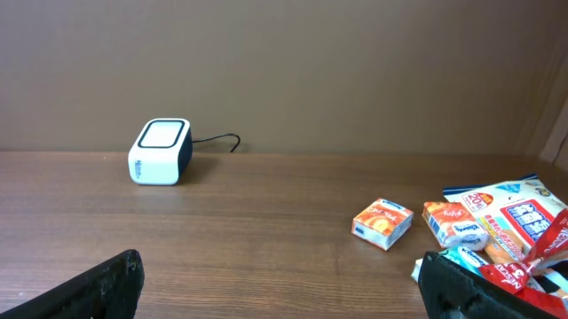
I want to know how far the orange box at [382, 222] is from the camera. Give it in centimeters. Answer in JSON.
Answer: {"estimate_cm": 36.7}
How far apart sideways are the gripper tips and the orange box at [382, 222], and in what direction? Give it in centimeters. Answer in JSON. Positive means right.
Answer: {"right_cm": 12.7}
